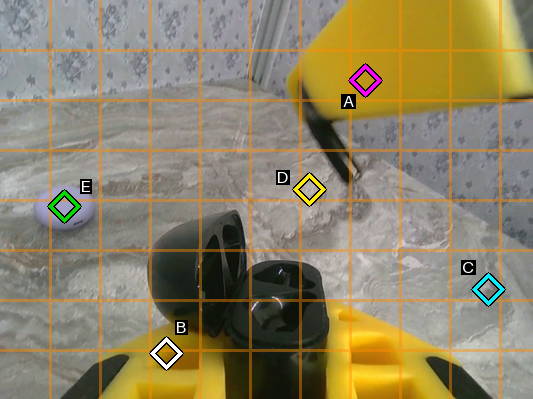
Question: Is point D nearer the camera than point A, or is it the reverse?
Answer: Point A

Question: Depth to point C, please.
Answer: 411 millimeters

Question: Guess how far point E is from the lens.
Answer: 301 millimeters

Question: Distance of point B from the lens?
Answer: 65 millimeters

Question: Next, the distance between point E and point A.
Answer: 317 millimeters

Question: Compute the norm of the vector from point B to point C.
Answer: 463 millimeters

